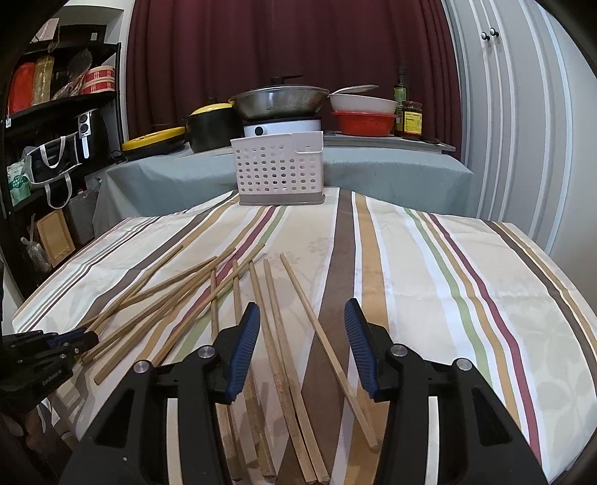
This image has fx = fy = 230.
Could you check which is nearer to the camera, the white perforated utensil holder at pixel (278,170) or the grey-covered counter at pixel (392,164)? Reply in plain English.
The white perforated utensil holder, by the look of it.
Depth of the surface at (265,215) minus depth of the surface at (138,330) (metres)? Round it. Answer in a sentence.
That's about 0.23 meters.
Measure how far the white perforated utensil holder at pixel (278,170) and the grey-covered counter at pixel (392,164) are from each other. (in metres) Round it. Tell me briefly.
0.28 meters or so.
